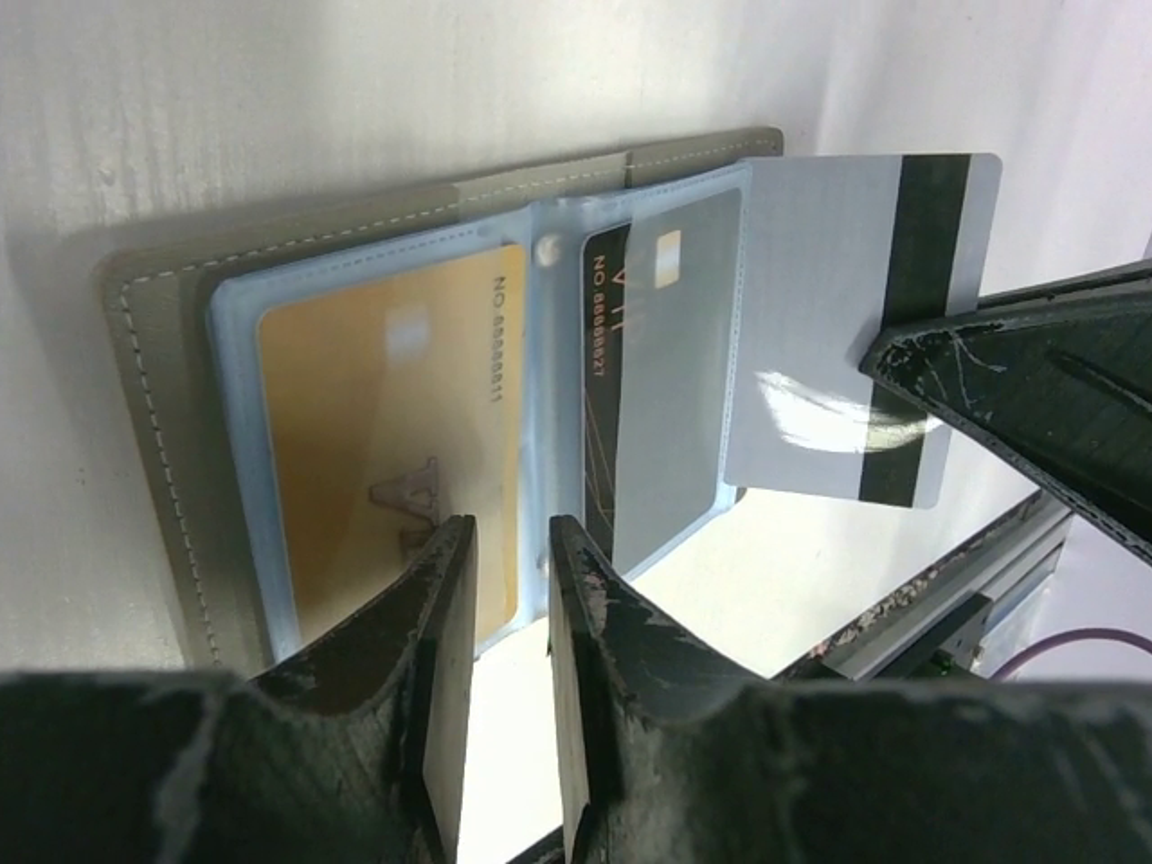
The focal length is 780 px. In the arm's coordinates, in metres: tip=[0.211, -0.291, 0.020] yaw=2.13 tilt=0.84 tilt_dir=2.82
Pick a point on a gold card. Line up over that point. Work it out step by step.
Gold card: pixel (387, 355)
Spot straight below the gripper: (464, 505)
Gap right in the picture ≈ -0.021 m
Gap up in the picture ≈ 0.038 m
Picture right, in the arm's axes = (cos(yaw), sin(yaw)) = (cos(2.13), sin(2.13)) = (-0.531, 0.848)
Picture up, in the arm's axes = (-sin(yaw), cos(yaw)) = (-0.848, -0.531)
Move = gap right · picture right + gap up · picture up = -0.021 · (-0.531, 0.848) + 0.038 · (-0.848, -0.531) = (-0.021, -0.038) m
New position = tip + move = (0.211, -0.291) + (-0.021, -0.038) = (0.190, -0.329) m
Distance to move = √((-0.021)² + (-0.038)²) = 0.043 m
Lined up to begin with (within 0.02 m)? 0.043 ≥ 0.02, so no
